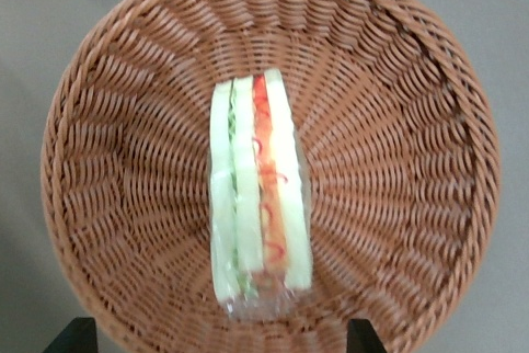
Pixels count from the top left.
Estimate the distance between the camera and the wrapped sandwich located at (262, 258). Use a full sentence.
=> In camera coordinates, the wrapped sandwich located at (262, 258) has a depth of 209 millimetres.
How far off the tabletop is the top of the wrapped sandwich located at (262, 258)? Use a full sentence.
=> Measured up from the tabletop, the highest point of the wrapped sandwich located at (262, 258) is at 128 millimetres.
